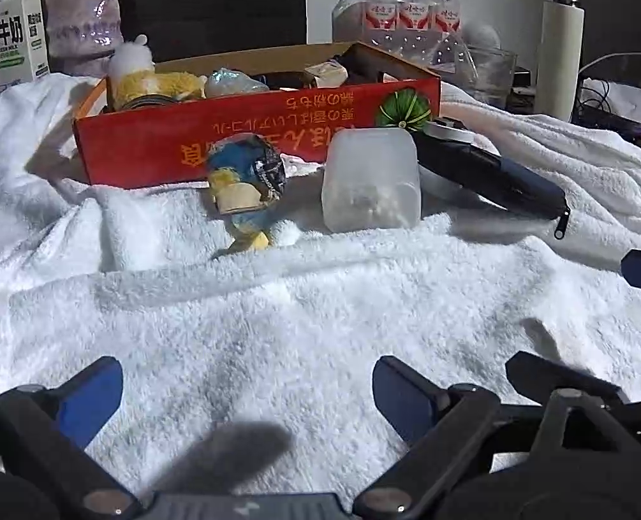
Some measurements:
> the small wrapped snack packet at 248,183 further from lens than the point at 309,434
yep
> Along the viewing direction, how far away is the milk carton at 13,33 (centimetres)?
About 50.0cm from the camera.
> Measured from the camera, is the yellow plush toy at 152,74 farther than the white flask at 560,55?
nope
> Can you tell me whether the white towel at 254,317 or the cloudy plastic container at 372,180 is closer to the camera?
The nearer one is the white towel.
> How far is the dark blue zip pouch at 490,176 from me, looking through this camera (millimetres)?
The dark blue zip pouch at 490,176 sits about 301mm away.
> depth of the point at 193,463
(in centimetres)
Around 17.3cm.
